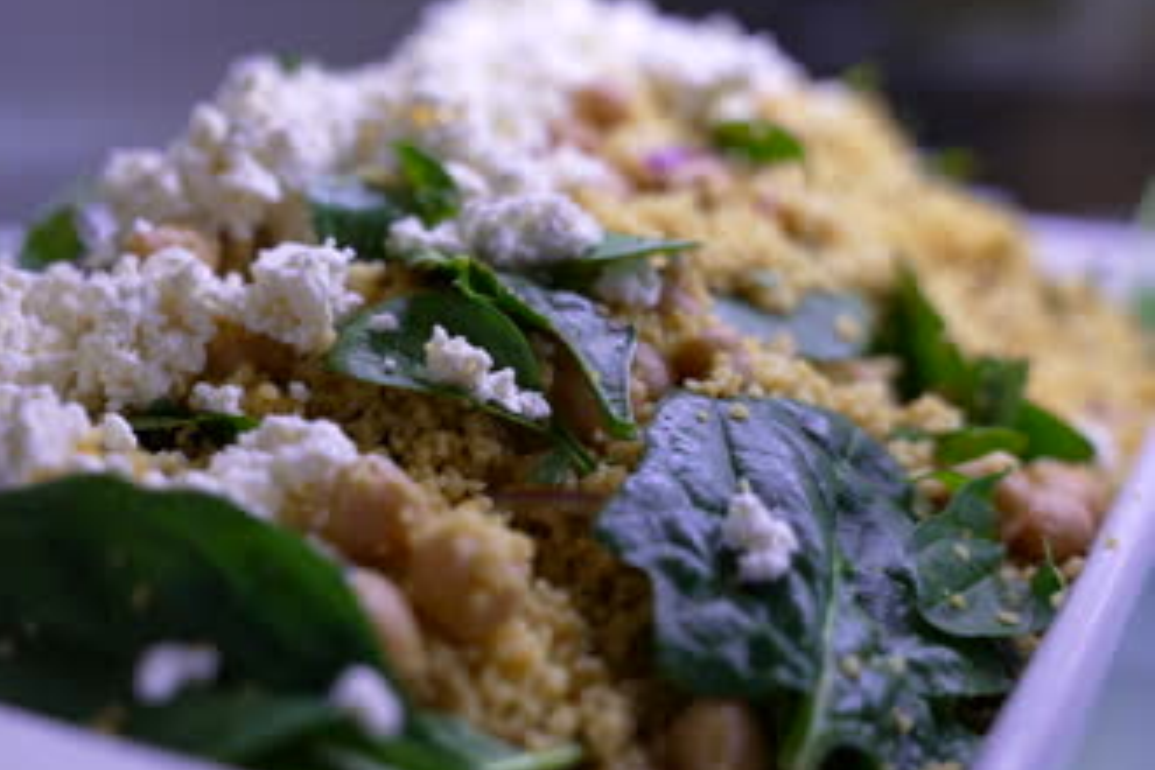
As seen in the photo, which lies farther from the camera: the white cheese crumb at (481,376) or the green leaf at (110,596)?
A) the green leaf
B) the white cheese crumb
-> B)
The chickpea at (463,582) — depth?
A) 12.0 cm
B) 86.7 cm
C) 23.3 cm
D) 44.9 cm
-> C)
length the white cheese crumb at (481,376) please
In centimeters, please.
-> 1.6 cm
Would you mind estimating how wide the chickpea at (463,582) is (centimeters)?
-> 1.1 cm
